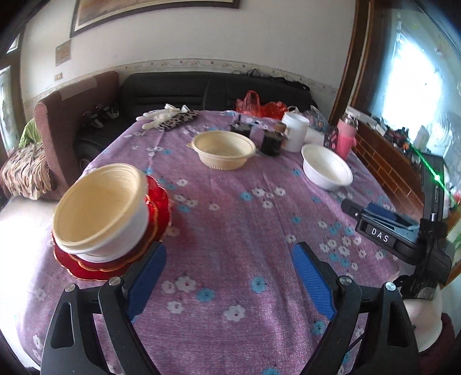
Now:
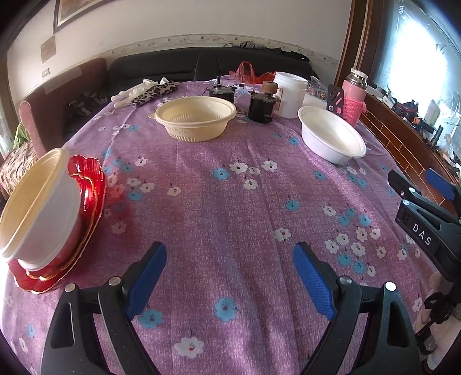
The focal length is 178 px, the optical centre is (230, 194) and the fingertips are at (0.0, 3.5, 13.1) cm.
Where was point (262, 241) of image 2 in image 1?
[278, 242]
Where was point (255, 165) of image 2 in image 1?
[269, 191]
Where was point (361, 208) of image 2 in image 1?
[346, 223]
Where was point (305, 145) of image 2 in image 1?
[306, 176]
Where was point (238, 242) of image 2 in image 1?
[263, 242]
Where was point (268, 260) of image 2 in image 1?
[282, 254]
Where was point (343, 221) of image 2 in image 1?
[332, 231]
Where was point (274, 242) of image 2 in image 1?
[286, 243]
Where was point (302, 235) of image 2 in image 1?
[304, 239]
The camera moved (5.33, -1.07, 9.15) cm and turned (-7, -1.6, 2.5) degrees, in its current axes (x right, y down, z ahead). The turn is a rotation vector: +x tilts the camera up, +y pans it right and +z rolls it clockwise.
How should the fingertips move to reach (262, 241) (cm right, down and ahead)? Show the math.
Match in image 1: (278, 242)
Lens distortion: too large to triangulate
Depth ≈ 18.6 cm
Right of the camera ≈ 3.5 cm
Down from the camera ≈ 5.1 cm
Offset = (right, down, depth) − fingertips = (3.5, 5.1, 18.6) − (0.0, 3.5, 13.1) = (3.5, 1.6, 5.5) cm
If I closed now, would that point be between the fingertips? no
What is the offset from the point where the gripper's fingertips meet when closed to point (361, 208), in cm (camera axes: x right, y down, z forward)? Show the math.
Match in image 1: (346, 223)
Lens distortion: too large to triangulate
Depth ≈ 22.3 cm
Right of the camera ≈ 20.6 cm
Down from the camera ≈ 2.3 cm
Offset = (right, down, depth) − fingertips = (20.6, 2.3, 22.3) − (0.0, 3.5, 13.1) = (20.6, -1.2, 9.2) cm
If I closed now, would that point be between the fingertips? no
